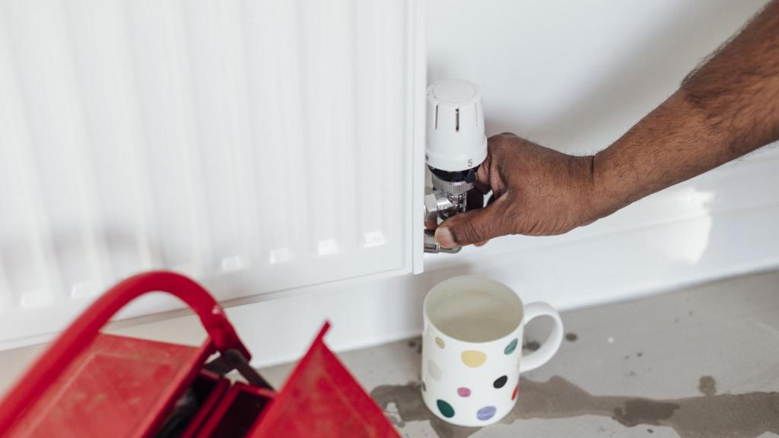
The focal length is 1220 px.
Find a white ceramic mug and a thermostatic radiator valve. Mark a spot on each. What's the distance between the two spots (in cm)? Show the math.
White ceramic mug: pixel (478, 348), depth ≈ 98.3 cm
Thermostatic radiator valve: pixel (453, 151), depth ≈ 90.7 cm
Offset in the image plane ≈ 15.6 cm
Depth offset = 98.3 − 90.7 = 7.6 cm
Straight-line distance = √(offset in the image plane² + depth offset²) = √(15.6² + 7.6²) = 17.4 cm
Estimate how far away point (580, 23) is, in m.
1.001
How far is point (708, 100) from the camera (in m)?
0.887
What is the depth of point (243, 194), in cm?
88.8
